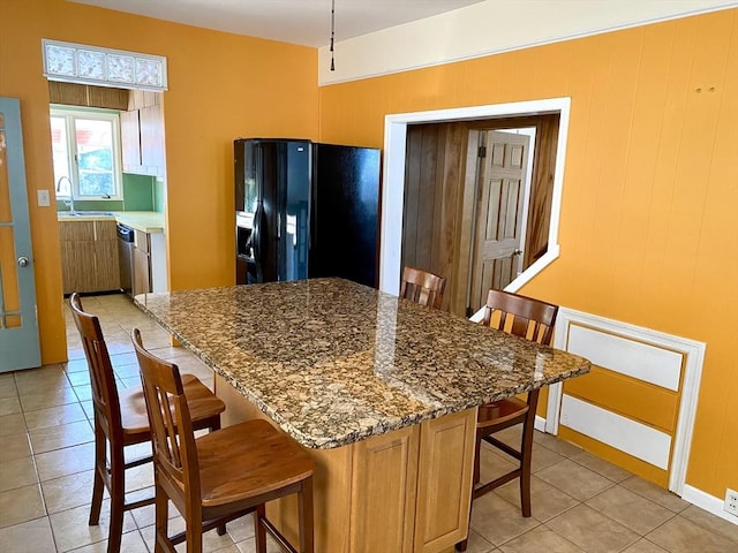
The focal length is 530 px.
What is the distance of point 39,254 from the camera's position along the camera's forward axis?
12.6 ft

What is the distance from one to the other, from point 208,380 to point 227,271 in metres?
1.18

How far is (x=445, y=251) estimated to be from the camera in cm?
480

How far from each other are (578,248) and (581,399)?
2.84 ft

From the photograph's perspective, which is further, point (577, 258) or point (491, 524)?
point (577, 258)

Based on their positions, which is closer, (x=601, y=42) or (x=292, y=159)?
(x=601, y=42)

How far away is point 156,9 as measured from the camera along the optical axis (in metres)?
3.85

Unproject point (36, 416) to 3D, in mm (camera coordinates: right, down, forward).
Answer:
(-2004, 844, 3209)

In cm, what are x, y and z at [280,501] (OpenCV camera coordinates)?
(-34, 86, 204)

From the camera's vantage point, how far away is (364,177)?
428 cm

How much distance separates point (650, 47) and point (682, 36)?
5.7 inches

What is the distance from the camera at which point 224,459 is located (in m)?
1.67

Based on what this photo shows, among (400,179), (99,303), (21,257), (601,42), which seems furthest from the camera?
(99,303)

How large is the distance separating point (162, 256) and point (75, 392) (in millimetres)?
1810

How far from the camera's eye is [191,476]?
1.44 metres

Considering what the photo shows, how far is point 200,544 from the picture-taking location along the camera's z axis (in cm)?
151

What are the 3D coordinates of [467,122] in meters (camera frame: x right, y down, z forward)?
(0.83, -1.30, 4.50)

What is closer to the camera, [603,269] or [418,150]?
[603,269]

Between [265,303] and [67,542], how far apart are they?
125 centimetres

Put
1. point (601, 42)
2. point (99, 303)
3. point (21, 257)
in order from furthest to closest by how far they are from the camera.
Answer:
point (99, 303)
point (21, 257)
point (601, 42)

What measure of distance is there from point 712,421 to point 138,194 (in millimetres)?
6296

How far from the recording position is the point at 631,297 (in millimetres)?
2795

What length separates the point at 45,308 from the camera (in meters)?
3.92
